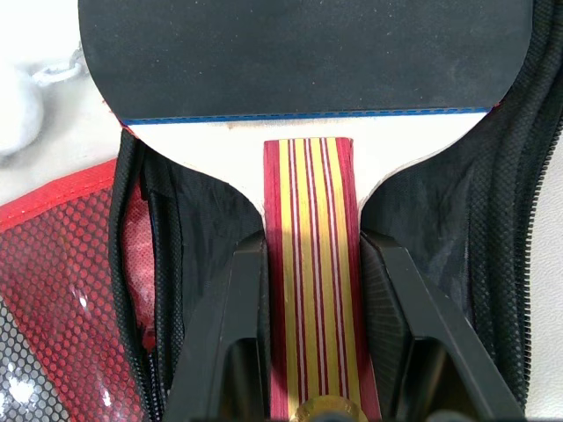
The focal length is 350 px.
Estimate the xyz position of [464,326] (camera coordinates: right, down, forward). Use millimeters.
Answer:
(33, 21, 61)

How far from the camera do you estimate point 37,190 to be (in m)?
0.145

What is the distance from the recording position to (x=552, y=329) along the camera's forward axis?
0.107 meters

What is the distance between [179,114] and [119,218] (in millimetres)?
50

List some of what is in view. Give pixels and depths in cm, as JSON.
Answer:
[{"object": "paddle", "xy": [303, 53], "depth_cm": 10.2}]

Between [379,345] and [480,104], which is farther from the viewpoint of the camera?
[480,104]

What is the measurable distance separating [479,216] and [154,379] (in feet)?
0.399

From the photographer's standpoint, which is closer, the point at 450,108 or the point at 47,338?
the point at 450,108

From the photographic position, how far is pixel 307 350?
80 mm

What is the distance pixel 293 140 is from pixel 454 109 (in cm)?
4.8

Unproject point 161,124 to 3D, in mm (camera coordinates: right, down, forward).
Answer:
(-34, -26, 103)

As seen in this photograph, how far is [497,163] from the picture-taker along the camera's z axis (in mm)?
111

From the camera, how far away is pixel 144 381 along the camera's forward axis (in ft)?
0.395

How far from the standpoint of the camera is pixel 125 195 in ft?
0.418

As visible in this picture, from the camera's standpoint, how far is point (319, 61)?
3.99 inches

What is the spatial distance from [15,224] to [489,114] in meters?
0.192

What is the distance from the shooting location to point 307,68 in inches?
4.00

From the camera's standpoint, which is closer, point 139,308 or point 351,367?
point 351,367
